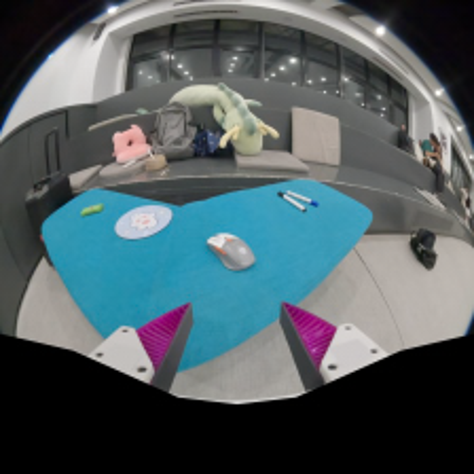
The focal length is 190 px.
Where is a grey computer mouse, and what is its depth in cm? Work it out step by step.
Position in the image: (229, 250)
Edges: (221, 261), (242, 240)
Apparent size = √((242 - 221)² + (261 - 240)²) = 30 px
Real size ≈ 6.5 cm
Distance from the camera = focal length × real size / apparent size = 190 × 6.5 / 30 = 41.2 cm
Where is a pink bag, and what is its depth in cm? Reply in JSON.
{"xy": [132, 144], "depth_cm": 115.7}
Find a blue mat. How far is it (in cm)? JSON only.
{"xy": [191, 265], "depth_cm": 39.9}
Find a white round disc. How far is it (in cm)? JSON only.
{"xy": [142, 221], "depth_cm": 53.8}
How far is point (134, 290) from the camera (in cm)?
32.8
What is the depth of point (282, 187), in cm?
82.0
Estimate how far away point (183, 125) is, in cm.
110.7
